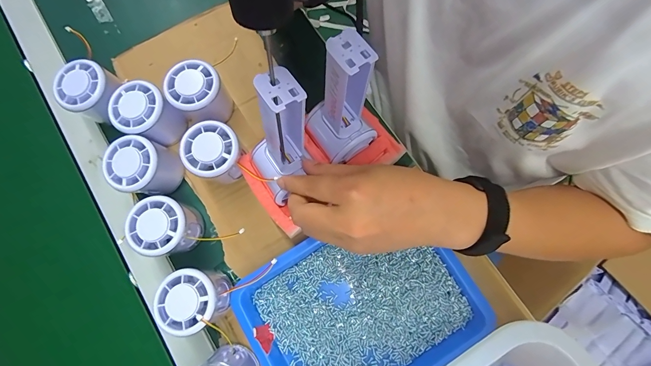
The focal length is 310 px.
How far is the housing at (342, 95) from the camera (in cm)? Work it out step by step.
Opposite edges: (345, 28), (344, 163)
Real size: about 11.7 cm
Apparent size = sqrt((345 - 344)^2 + (163 - 28)^2) = 135 px
Distance from the camera = focal length * real size / apparent size = 310 * 11.7 / 135 = 26.9 cm
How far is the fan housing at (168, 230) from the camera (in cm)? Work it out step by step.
Opposite edges: (125, 226), (204, 226)
Real size: about 8.2 cm
Apparent size = 204 - 125 = 79 px
Distance from the camera = focal length * real size / apparent size = 310 * 8.2 / 79 = 32.2 cm
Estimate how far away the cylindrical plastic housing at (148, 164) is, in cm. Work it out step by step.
Opposite edges: (102, 168), (184, 168)
Real size: about 8.8 cm
Apparent size = 184 - 102 = 82 px
Distance from the camera = focal length * real size / apparent size = 310 * 8.8 / 82 = 33.3 cm
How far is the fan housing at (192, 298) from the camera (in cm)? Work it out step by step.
Opposite edges: (153, 301), (229, 301)
Real size: about 7.5 cm
Apparent size = 229 - 153 = 76 px
Distance from the camera = focal length * real size / apparent size = 310 * 7.5 / 76 = 30.6 cm
